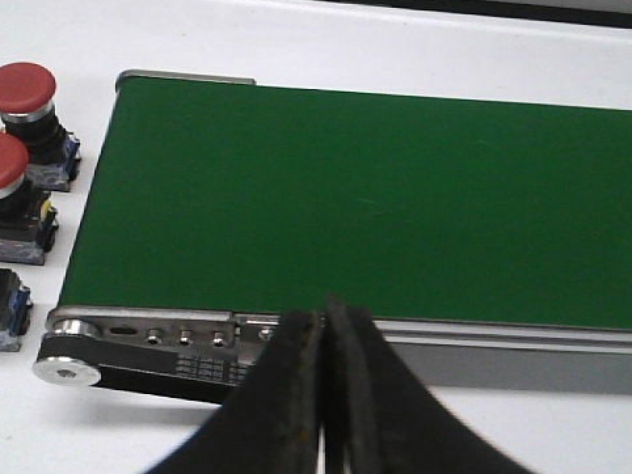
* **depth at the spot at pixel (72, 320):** 28cm
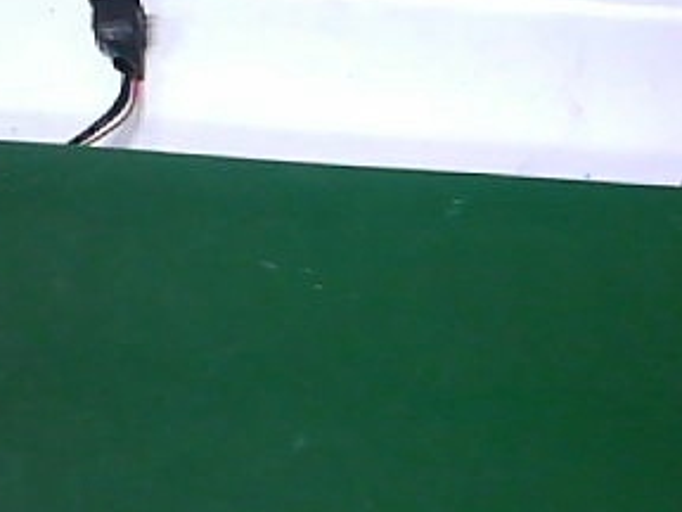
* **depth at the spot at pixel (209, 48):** 50cm
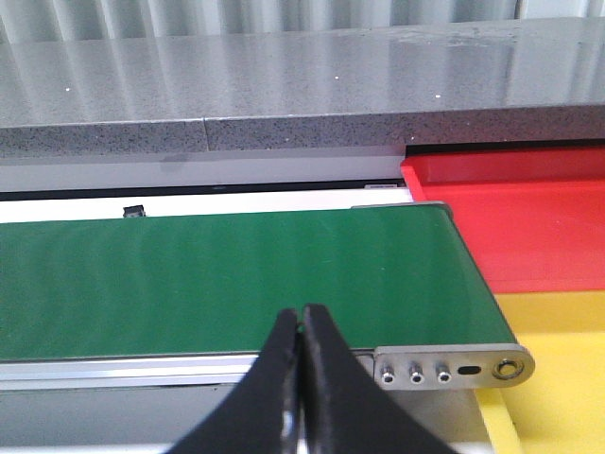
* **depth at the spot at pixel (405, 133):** 50cm
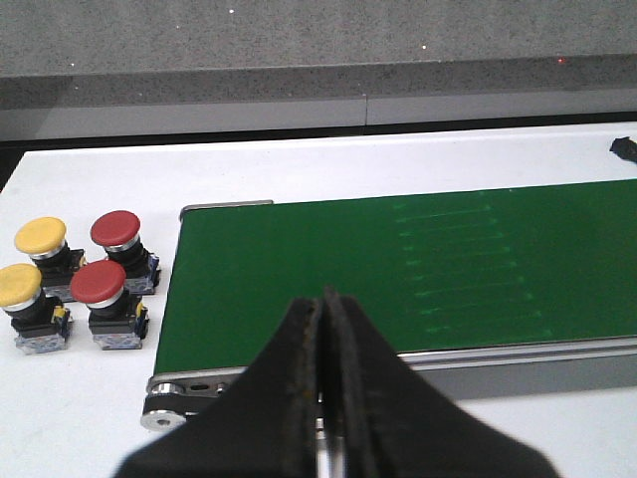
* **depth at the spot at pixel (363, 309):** 34cm
